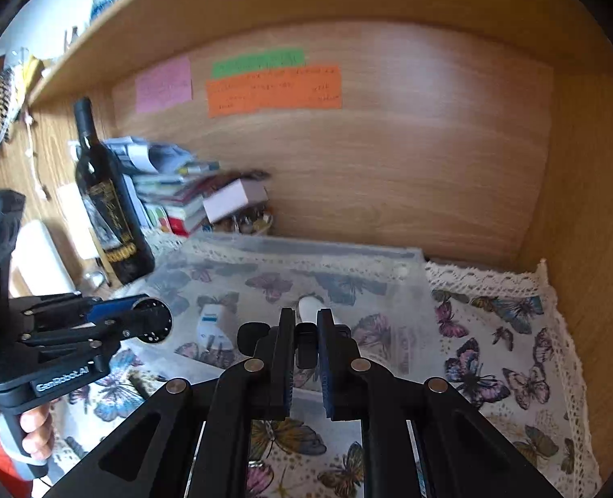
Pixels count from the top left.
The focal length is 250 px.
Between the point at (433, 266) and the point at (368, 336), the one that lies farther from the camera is the point at (433, 266).
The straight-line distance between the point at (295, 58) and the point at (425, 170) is 0.231 metres.
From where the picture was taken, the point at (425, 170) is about 0.302 metres away.
